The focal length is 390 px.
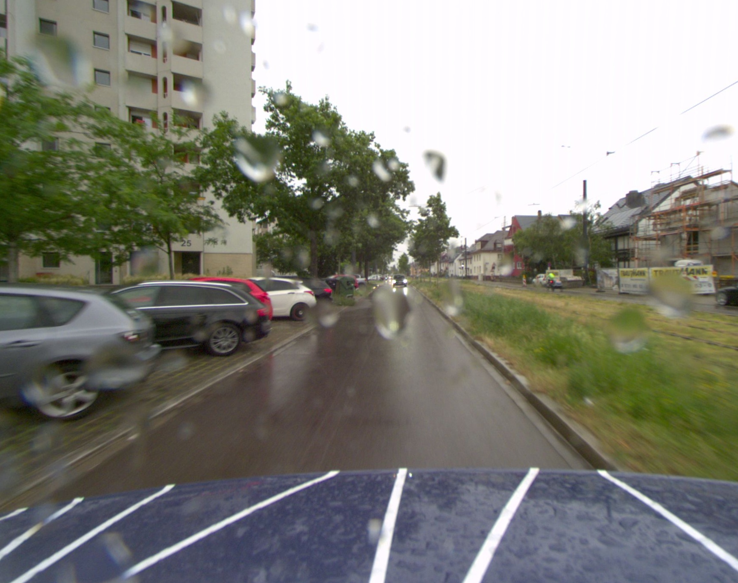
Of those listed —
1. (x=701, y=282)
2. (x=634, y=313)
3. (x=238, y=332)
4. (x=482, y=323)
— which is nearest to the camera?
(x=238, y=332)

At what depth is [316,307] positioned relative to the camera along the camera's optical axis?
46.3 feet

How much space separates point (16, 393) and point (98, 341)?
0.78 meters

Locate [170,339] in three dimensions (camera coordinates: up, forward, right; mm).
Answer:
(-827, 7253, -3446)

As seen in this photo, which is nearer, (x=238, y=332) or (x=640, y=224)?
(x=238, y=332)

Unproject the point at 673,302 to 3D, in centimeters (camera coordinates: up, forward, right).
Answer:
(-60, 2035, 1716)

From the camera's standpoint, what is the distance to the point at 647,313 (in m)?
14.5

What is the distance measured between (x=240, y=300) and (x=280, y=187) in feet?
43.8

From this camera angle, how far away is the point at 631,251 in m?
34.5

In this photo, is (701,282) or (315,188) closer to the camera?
(315,188)

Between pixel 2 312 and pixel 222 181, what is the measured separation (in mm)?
14764

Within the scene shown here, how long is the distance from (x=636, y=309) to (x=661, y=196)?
24.4m

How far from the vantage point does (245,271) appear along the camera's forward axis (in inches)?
1332

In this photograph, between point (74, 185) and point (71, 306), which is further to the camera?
point (74, 185)

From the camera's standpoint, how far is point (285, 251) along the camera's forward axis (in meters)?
39.6

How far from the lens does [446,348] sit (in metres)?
8.35

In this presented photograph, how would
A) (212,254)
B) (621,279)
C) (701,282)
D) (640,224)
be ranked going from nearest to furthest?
1. (701,282)
2. (621,279)
3. (212,254)
4. (640,224)

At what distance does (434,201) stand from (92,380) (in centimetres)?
2687

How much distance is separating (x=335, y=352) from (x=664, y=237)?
38.4 metres

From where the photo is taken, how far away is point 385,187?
60.4 ft

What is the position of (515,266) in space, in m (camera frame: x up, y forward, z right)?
(4.84, 71.69, 28.33)

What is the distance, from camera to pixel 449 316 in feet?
42.6

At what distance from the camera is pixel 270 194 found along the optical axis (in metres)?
16.4
